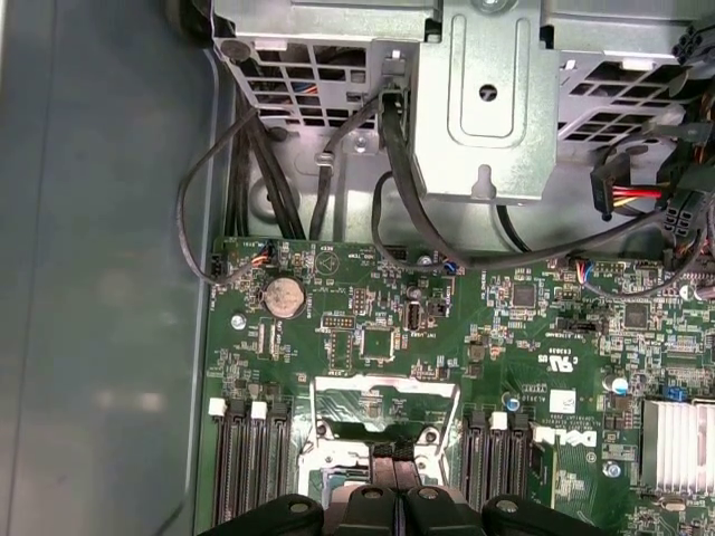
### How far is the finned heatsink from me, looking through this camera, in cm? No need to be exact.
~21 cm

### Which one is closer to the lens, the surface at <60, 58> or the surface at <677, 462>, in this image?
the surface at <60, 58>

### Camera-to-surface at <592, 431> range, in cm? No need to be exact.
~22 cm

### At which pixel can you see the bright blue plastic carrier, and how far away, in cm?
I don't see a bright blue plastic carrier.

